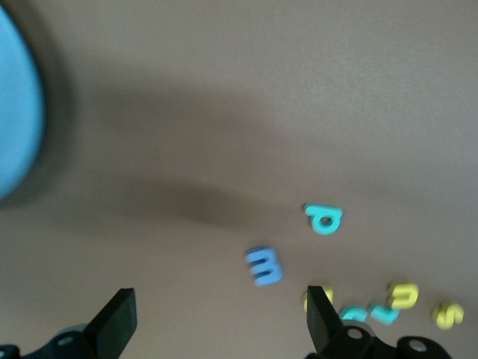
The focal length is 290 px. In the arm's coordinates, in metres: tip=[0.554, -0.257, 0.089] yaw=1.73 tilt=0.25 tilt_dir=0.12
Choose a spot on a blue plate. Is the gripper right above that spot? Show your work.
Blue plate: at (15, 127)
Where the gripper would land: (230, 215)
Error right in the image ≈ -0.165 m
Error up in the image ≈ 0.083 m
Image right, in the arm's axes = (cos(yaw), sin(yaw)) = (cos(1.73), sin(1.73)) = (-0.159, 0.987)
Image up, in the arm's axes = (-sin(yaw), cos(yaw)) = (-0.987, -0.159)
Move = error right * image right + error up * image up = -0.165 * (-0.159, 0.987) + 0.083 * (-0.987, -0.159) = (-0.056, -0.176) m
New position = tip + move = (0.554, -0.257) + (-0.056, -0.176) = (0.498, -0.433) m
Distance to move = sqrt((-0.056)^2 + (-0.176)^2) = 0.185 m
Lined up (within 0.02 m)? 0.185 >= 0.02, so no
